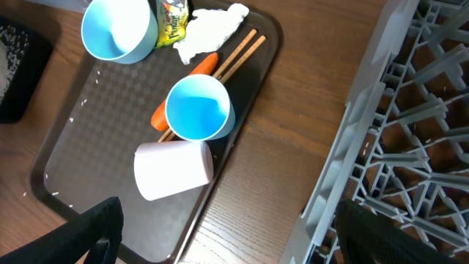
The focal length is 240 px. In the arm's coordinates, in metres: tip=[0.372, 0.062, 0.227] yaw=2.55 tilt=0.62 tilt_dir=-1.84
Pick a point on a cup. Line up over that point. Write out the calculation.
Cup: at (173, 163)
Going straight down, the gripper lands at: (270, 182)
Gap right in the picture ≈ -0.112 m
Gap up in the picture ≈ 0.023 m
Picture right, in the arm's axes = (cos(yaw), sin(yaw)) = (cos(2.55), sin(2.55)) = (-0.830, 0.558)
Picture up, in the arm's axes = (-sin(yaw), cos(yaw)) = (-0.558, -0.830)
Move = gap right × picture right + gap up × picture up = -0.112 × (-0.830, 0.558) + 0.023 × (-0.558, -0.830) = (0.080, -0.082) m
New position = tip + move = (0.372, 0.062) + (0.080, -0.082) = (0.452, -0.020) m
Distance to move = √(0.080² + (-0.082)²) = 0.115 m
Lined up before moving (within 0.02 m)? 0.115 ≥ 0.02, so no
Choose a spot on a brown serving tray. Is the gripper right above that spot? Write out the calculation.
Brown serving tray: at (101, 127)
Going straight down, the gripper lands at: (270, 182)
Gap right in the picture ≈ -0.274 m
Gap up in the picture ≈ 0.081 m
Picture right, in the arm's axes = (cos(yaw), sin(yaw)) = (cos(2.55), sin(2.55)) = (-0.830, 0.558)
Picture up, in the arm's axes = (-sin(yaw), cos(yaw)) = (-0.558, -0.830)
Move = gap right × picture right + gap up × picture up = -0.274 × (-0.830, 0.558) + 0.081 × (-0.558, -0.830) = (0.182, -0.220) m
New position = tip + move = (0.372, 0.062) + (0.182, -0.220) = (0.554, -0.158) m
Distance to move = √(0.182² + (-0.220)²) = 0.286 m
Lined up (within 0.02 m)? 0.286 ≥ 0.02, so no
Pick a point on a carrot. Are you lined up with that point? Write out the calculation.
Carrot: at (204, 69)
Going straight down, the gripper lands at: (270, 182)
Gap right in the picture ≈ -0.090 m
Gap up in the picture ≈ 0.157 m
Picture right, in the arm's axes = (cos(yaw), sin(yaw)) = (cos(2.55), sin(2.55)) = (-0.830, 0.558)
Picture up, in the arm's axes = (-sin(yaw), cos(yaw)) = (-0.558, -0.830)
Move = gap right × picture right + gap up × picture up = -0.090 × (-0.830, 0.558) + 0.157 × (-0.558, -0.830) = (-0.013, -0.181) m
New position = tip + move = (0.372, 0.062) + (-0.013, -0.181) = (0.359, -0.119) m
Distance to move = √((-0.013)² + (-0.181)²) = 0.181 m
Lined up (within 0.02 m)? 0.181 ≥ 0.02, so no
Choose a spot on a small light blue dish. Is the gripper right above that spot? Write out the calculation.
Small light blue dish: at (119, 25)
Going straight down, the gripper lands at: (270, 182)
Gap right in the picture ≈ -0.242 m
Gap up in the picture ≈ 0.249 m
Picture right, in the arm's axes = (cos(yaw), sin(yaw)) = (cos(2.55), sin(2.55)) = (-0.830, 0.558)
Picture up, in the arm's axes = (-sin(yaw), cos(yaw)) = (-0.558, -0.830)
Move = gap right × picture right + gap up × picture up = -0.242 × (-0.830, 0.558) + 0.249 × (-0.558, -0.830) = (0.062, -0.342) m
New position = tip + move = (0.372, 0.062) + (0.062, -0.342) = (0.434, -0.280) m
Distance to move = √(0.062² + (-0.342)²) = 0.348 m
Lined up (within 0.02 m)? 0.348 ≥ 0.02, so no
